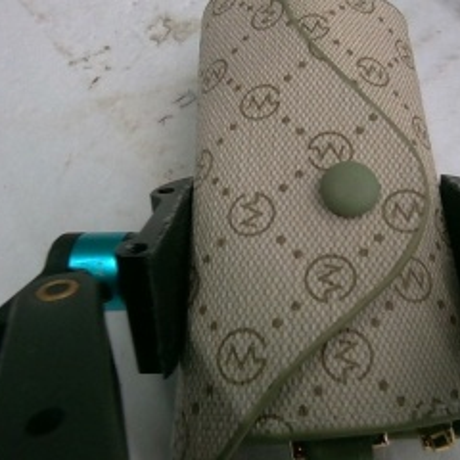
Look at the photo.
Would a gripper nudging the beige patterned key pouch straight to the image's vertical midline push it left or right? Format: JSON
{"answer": "left"}
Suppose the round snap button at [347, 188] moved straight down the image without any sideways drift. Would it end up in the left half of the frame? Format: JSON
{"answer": "no"}
